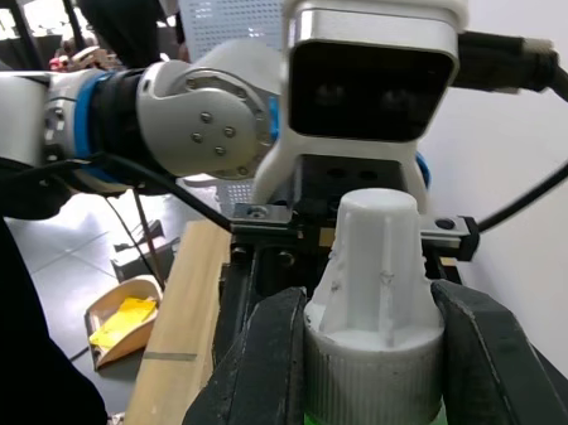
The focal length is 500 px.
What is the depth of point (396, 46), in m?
0.113
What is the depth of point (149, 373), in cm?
41.0
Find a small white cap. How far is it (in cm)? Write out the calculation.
Pixel: (372, 356)
Endpoints: (306, 317), (441, 317)
Size in pixels = 441 - 306 = 135 px
Actual size ≈ 2.4 cm
Depth = focal length * actual size / size in pixels = 500 * 2.4 / 135 = 8.9 cm
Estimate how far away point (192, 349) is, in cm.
43.0
